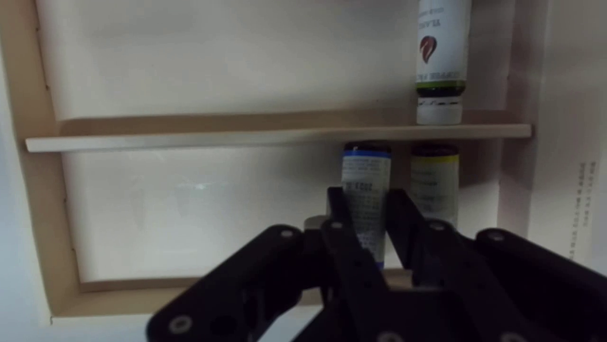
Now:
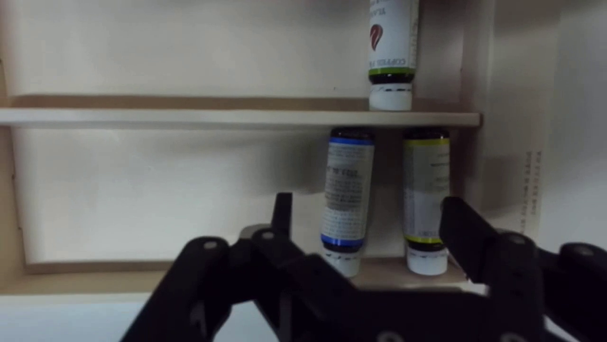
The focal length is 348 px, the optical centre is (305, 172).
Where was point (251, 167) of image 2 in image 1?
[296, 183]
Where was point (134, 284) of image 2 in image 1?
hidden
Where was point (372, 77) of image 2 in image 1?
[421, 89]
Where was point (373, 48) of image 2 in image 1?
[425, 61]
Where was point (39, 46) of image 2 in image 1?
[83, 70]
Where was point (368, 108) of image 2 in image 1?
[415, 122]
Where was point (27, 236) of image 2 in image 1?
[80, 256]
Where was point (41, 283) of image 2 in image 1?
[97, 301]
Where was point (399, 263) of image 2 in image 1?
hidden
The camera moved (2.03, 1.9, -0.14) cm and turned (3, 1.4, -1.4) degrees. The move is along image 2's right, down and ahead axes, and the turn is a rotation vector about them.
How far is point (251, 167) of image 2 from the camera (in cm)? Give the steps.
In image 1: (296, 183)
Lens distortion: small
With the camera's turn undone = (296, 183) rotated by (-3, -1.4, 1.4) degrees = (287, 201)
Shift in x = 287 - 251 = 36 px
Pixels from centre = 287 - 305 = -18 px
Depth = (focal length * move right - pixels from centre * move ahead) / shift = (348 * 2.03 - (-18) * (-0.14)) / 36 = (706.44 - 2.52) / 36 = 703.92 / 36 = 19.6 cm
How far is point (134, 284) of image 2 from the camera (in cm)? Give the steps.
In image 1: hidden, so can't triangulate
Estimated depth ≈ 19.0 cm
